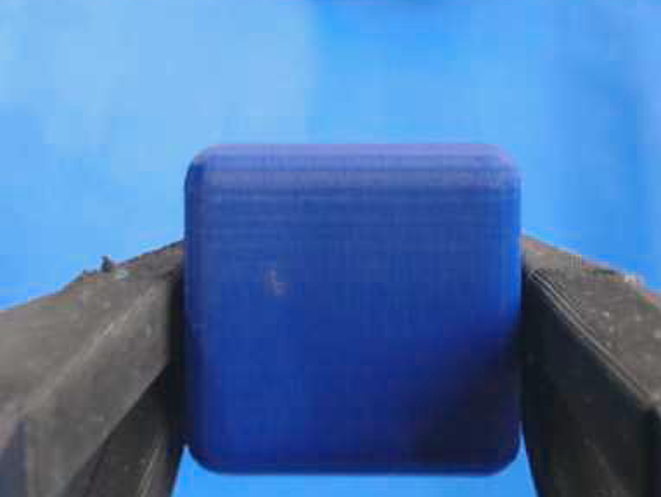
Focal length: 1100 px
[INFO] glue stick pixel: not in the image
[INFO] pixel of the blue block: [355, 307]
